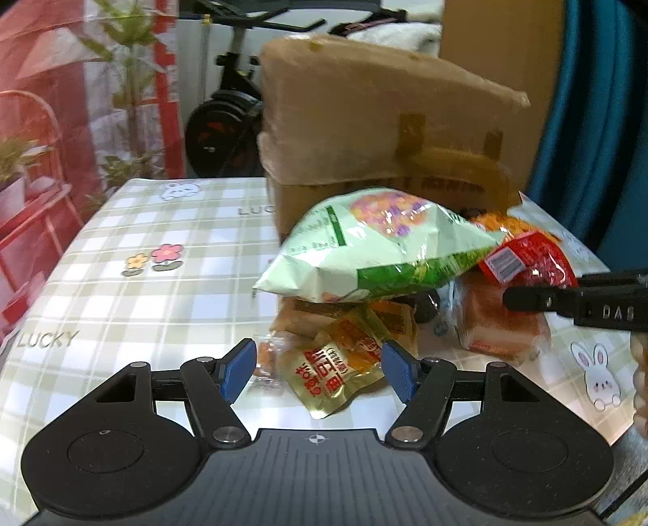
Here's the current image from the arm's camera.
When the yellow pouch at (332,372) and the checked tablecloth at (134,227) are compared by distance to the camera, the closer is the yellow pouch.
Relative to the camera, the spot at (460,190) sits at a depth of 31.6 cm.
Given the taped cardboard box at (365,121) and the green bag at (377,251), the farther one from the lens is the taped cardboard box.
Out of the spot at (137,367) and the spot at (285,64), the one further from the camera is the spot at (285,64).
